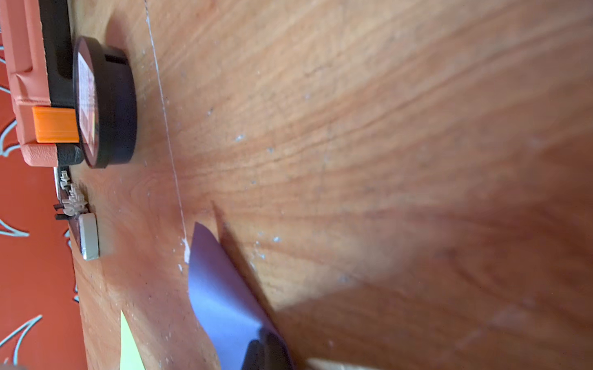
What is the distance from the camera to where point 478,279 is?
5.4 cm

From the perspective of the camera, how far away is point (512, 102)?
50mm

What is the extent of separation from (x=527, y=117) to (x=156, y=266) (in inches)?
7.42

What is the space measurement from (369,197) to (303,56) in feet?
0.131

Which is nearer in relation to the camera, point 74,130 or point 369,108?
point 369,108

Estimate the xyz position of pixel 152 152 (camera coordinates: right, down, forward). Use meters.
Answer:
(-0.088, -0.018, 0.157)

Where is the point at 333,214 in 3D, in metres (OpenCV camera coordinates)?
(0.009, 0.007, 0.075)

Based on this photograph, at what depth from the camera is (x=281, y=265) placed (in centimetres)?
8.9

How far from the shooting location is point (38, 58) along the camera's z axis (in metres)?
0.250

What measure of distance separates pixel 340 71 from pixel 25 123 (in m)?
0.345

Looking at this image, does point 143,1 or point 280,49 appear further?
point 143,1

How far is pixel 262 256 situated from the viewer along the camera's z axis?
0.096 metres

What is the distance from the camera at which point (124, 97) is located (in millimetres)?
163

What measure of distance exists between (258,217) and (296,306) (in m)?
0.030

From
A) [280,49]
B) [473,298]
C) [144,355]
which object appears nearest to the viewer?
[473,298]

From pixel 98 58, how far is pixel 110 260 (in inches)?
7.75

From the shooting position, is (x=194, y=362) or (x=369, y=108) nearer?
(x=369, y=108)

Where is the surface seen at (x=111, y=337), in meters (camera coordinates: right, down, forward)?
(-0.229, 0.176, 0.306)

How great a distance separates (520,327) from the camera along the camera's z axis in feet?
0.167

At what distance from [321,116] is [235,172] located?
4.3cm

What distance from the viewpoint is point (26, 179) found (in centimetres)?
51.3

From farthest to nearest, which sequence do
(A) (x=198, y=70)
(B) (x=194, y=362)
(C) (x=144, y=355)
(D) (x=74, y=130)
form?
(D) (x=74, y=130)
(C) (x=144, y=355)
(B) (x=194, y=362)
(A) (x=198, y=70)

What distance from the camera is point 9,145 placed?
0.497 meters
